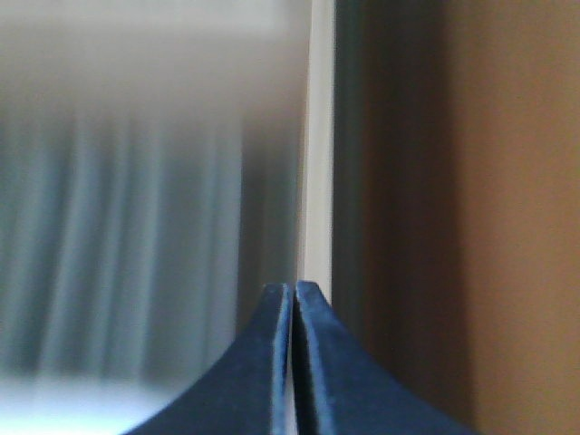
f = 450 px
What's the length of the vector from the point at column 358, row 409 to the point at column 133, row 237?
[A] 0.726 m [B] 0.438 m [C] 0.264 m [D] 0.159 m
[A] 0.726 m

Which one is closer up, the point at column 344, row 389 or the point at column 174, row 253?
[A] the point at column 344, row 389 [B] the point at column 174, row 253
[A] the point at column 344, row 389

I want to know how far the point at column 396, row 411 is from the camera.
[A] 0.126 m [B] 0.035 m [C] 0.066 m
[C] 0.066 m

